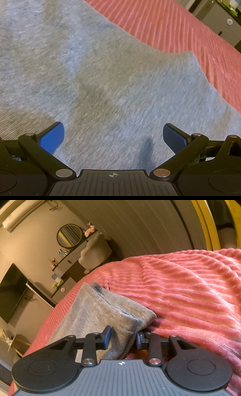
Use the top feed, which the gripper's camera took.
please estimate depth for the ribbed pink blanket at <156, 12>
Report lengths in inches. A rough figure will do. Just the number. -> 15
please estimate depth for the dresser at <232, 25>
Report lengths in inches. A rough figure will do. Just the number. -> 47
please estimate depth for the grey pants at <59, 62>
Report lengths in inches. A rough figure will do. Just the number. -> 8
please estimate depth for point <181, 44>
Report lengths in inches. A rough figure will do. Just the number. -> 14
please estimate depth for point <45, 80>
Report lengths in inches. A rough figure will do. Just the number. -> 7
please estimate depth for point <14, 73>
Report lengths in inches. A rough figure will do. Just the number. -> 6
